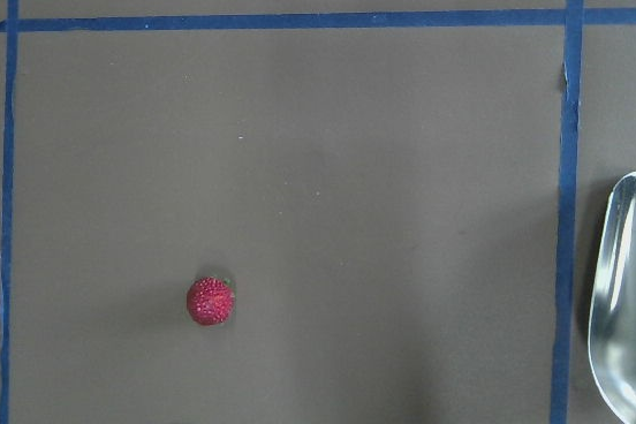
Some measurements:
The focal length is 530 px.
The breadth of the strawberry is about three centimetres.
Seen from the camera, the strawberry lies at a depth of thirty-six centimetres.
